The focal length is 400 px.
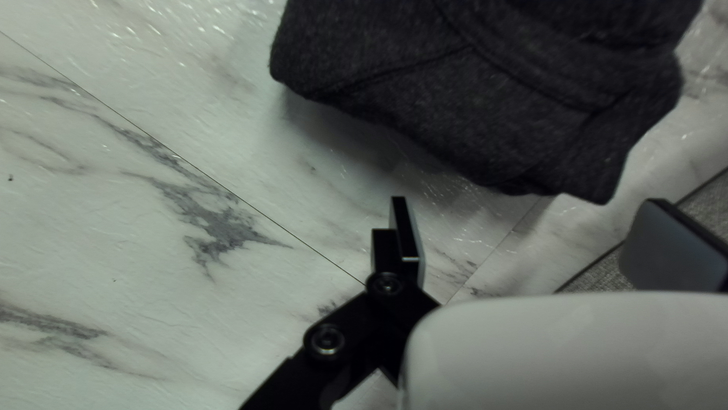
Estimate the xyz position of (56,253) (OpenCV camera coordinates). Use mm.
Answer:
(-173, 27, 233)

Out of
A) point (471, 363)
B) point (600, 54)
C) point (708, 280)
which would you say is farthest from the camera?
point (600, 54)

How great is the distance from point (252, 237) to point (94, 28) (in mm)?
137

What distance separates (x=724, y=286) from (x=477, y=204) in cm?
15.1

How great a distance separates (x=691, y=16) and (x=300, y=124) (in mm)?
185

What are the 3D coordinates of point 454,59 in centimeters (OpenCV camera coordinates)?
(4.2, -6.1, 16.6)

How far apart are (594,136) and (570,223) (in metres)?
0.111

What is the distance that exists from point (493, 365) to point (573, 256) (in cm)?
24.5

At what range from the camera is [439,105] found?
16.8 cm

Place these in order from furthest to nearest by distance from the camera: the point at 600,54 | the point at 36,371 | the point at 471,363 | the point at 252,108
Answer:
the point at 36,371 > the point at 252,108 > the point at 600,54 > the point at 471,363

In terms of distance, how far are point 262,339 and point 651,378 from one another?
0.773ft

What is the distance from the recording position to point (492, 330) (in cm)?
7.3

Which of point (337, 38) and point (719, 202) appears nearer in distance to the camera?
point (337, 38)

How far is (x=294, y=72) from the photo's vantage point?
0.172m

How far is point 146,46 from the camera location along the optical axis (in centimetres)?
21.0

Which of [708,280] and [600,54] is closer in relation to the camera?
[708,280]

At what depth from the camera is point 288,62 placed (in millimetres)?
173

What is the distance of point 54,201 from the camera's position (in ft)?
0.739

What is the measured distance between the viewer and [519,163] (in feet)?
0.560

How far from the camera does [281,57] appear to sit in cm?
17.5

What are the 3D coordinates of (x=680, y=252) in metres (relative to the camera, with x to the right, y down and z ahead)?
(0.101, 0.014, 0.123)

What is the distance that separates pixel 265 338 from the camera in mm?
265

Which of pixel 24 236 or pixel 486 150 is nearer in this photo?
pixel 486 150
